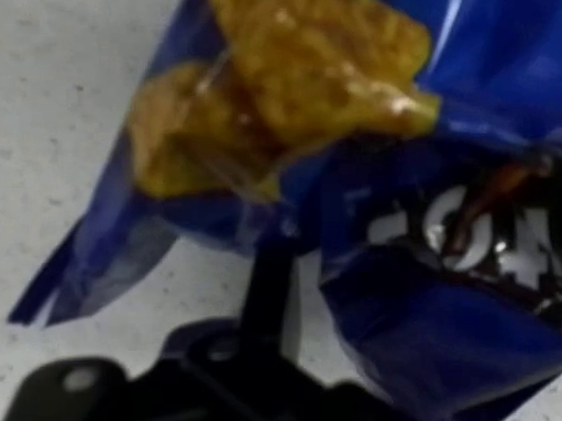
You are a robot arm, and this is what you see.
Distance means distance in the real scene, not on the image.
Operator: How far is the spot at pixel column 11, row 89 away from the spot at pixel column 505, row 307?
Robot: 12.3 cm
Operator: Need depth of the spot at pixel column 529, row 143 from the camera.
Robot: 11.5 cm
Operator: Can you tell me whether the spot at pixel column 11, row 89 or the spot at pixel column 493, row 185 is closer to the camera?
Robot: The spot at pixel column 493, row 185
Operator: Depth check: which is nearer the camera, the spot at pixel column 505, row 307 or the spot at pixel column 6, row 69?
Robot: The spot at pixel column 505, row 307
